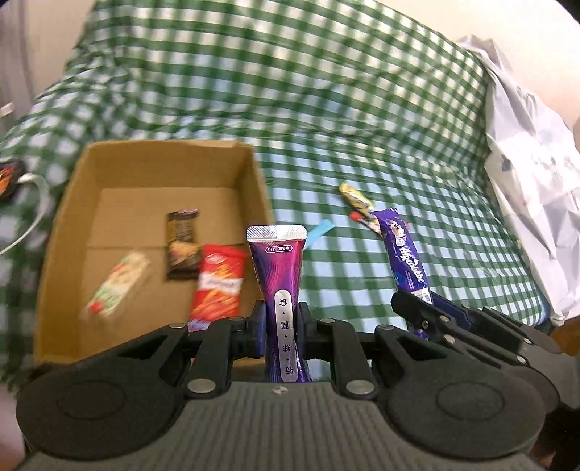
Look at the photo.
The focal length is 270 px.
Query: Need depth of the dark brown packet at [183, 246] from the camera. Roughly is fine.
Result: about 15 in
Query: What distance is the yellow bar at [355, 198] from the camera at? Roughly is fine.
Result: about 22 in
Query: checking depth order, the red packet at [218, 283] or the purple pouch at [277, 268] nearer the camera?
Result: the purple pouch
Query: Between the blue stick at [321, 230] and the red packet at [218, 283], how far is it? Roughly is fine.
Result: about 10 in
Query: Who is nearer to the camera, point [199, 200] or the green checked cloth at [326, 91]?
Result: point [199, 200]
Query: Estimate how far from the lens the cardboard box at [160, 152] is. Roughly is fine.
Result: about 16 in
